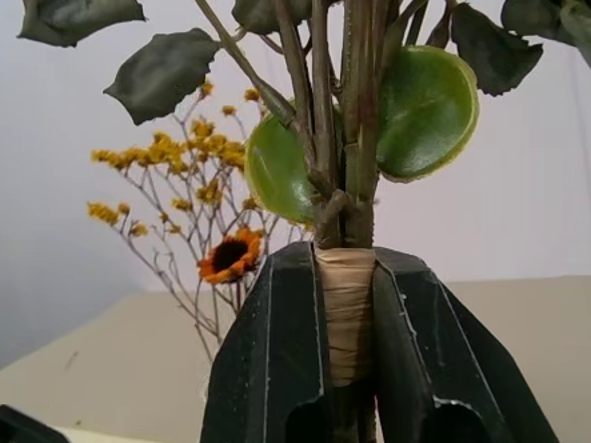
Input: What distance is the surface at <131, 2> from the camera at? Roughly is fine. Tell me briefly.
Output: Looks like 0.13 m.
Input: The surface at <415, 340> closer than 0.041 m to the lens?
Output: no
Input: How far does the camera sit from the surface at <295, 128>? Roughly is fine. Tell me briefly.
Output: Approximately 0.10 m.
Input: How far away from the viewer does the surface at <411, 7> sit? Roughly is fine. Tell me briefly.
Output: Maybe 0.11 m.
Input: the depth at the surface at <283, 211>? Roughly is fine. Answer in a sentence.
Output: The camera is 0.11 m from the surface at <283, 211>.
Input: Tell me the distance from the viewpoint to the surface at <288, 168>. Roughly is fine. Tell me briefly.
Output: Somewhere near 0.11 m.
Input: From this vantage point, how far off is the surface at <331, 220>? Roughly is fine. Answer in a sentence.
Output: It's 0.10 m away.
